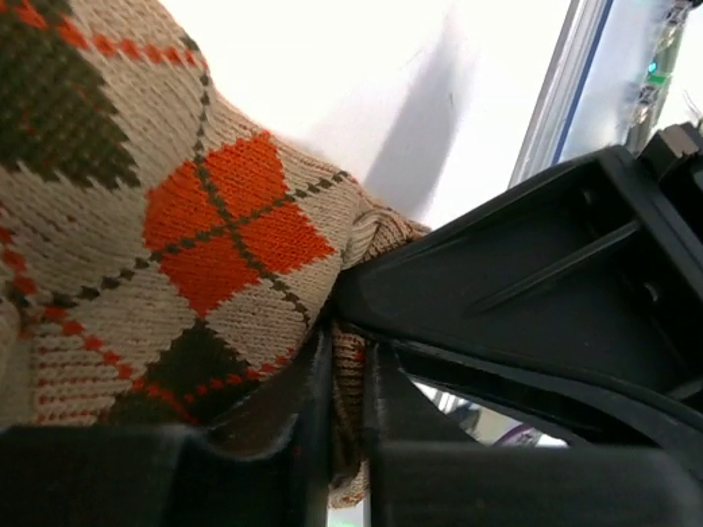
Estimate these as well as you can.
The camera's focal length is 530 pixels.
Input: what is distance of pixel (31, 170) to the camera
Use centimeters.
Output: About 6.9 cm from the camera.
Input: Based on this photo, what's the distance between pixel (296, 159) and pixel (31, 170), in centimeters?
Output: Looks like 5.6 cm.
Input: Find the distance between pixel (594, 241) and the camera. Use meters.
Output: 0.128 m, roughly.
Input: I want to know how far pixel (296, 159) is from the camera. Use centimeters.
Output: Approximately 11.6 cm.
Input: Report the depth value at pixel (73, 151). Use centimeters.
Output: Around 7.3 cm.
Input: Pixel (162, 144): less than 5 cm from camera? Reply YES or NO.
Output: NO
